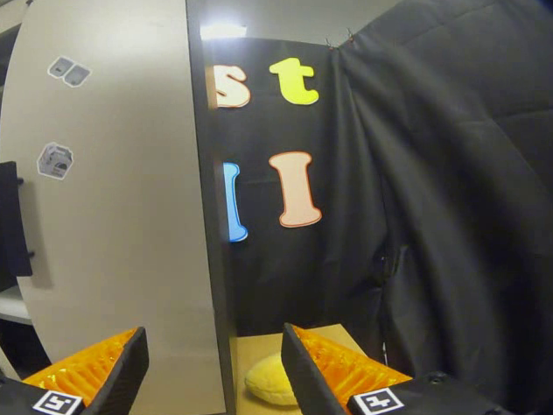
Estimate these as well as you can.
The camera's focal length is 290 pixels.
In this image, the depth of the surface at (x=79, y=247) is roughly 10 inches.
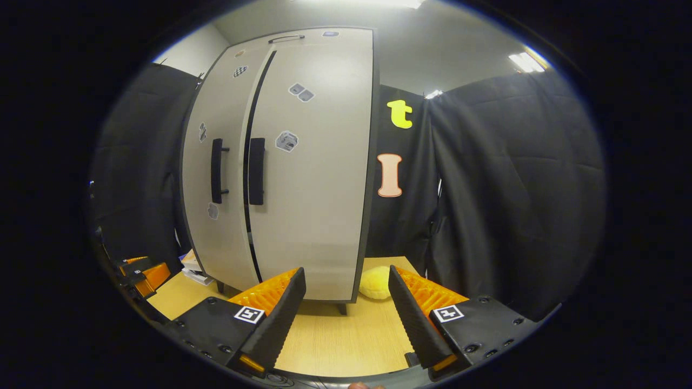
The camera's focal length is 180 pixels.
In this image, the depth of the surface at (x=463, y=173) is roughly 33 inches.
